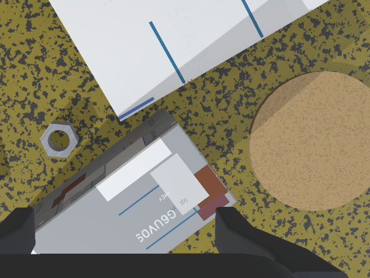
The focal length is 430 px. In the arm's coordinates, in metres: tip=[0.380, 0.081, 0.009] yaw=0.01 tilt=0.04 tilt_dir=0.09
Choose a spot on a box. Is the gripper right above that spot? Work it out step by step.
Box: at (133, 196)
Spot straight below the gripper: (122, 201)
Error right in the image ~ 0.005 m
Error up in the image ~ 0.002 m
Image right, in the arm's axes = (cos(yaw), sin(yaw)) = (cos(0.01), sin(0.01)) = (1.000, 0.010)
Image up, in the arm's axes = (-sin(yaw), cos(yaw)) = (-0.010, 1.000)
Move = error right * image right + error up * image up = 0.005 * (1.000, 0.010) + 0.002 * (-0.010, 1.000) = (0.005, 0.002) m
Target = tip + move = (0.380, 0.081) + (0.005, 0.002) = (0.385, 0.083) m
Length of the move = sqrt(0.005**2 + 0.002**2) = 0.005 m
Lined up (within 0.02 m)? 0.005 < 0.02, so yes
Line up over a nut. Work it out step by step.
Nut: at (55, 149)
Spot straight below the gripper: (122, 201)
Error right in the image ~ -0.038 m
Error up in the image ~ 0.013 m
Image right, in the arm's axes = (cos(yaw), sin(yaw)) = (cos(0.01), sin(0.01)) = (1.000, 0.010)
Image up, in the arm's axes = (-sin(yaw), cos(yaw)) = (-0.010, 1.000)
Move = error right * image right + error up * image up = -0.038 * (1.000, 0.010) + 0.013 * (-0.010, 1.000) = (-0.038, 0.013) m
Target = tip + move = (0.380, 0.081) + (-0.038, 0.013) = (0.342, 0.094) m
Length of the move = sqrt((-0.038)**2 + 0.013**2) = 0.040 m
Lined up before moving (within 0.02 m)? 0.040 >= 0.02, so no
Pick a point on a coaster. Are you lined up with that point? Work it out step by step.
Coaster: at (319, 140)
Spot straight below the gripper: (122, 201)
Error right in the image ~ 0.121 m
Error up in the image ~ 0.017 m
Image right, in the arm's axes = (cos(yaw), sin(yaw)) = (cos(0.01), sin(0.01)) = (1.000, 0.010)
Image up, in the arm's axes = (-sin(yaw), cos(yaw)) = (-0.010, 1.000)
Move = error right * image right + error up * image up = 0.121 * (1.000, 0.010) + 0.017 * (-0.010, 1.000) = (0.121, 0.018) m
Target = tip + move = (0.380, 0.081) + (0.121, 0.018) = (0.501, 0.099) m
Length of the move = sqrt(0.121**2 + 0.018**2) = 0.122 m
Lined up (within 0.02 m)? 0.122 >= 0.02, so no
